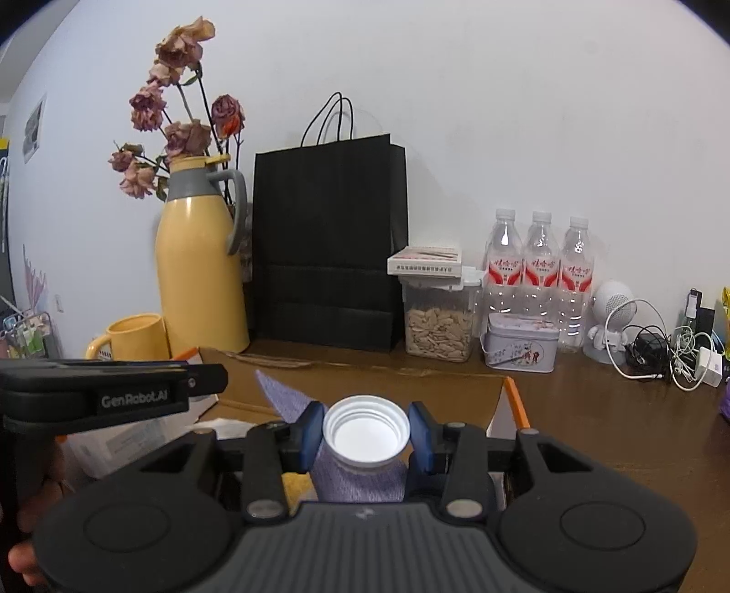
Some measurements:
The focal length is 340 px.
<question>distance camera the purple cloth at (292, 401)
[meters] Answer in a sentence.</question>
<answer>The distance from the camera to the purple cloth at (292, 401) comes out to 0.213 m.</answer>
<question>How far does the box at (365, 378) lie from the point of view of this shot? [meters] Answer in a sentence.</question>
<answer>As far as I can tell, the box at (365, 378) is 0.308 m from the camera.</answer>
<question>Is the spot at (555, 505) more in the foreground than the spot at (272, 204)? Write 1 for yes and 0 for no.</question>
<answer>1</answer>
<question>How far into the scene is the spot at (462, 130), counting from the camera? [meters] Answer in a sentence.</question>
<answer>From the lens, the spot at (462, 130) is about 0.484 m away.</answer>
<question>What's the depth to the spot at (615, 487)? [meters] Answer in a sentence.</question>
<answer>The camera is separated from the spot at (615, 487) by 0.052 m.</answer>
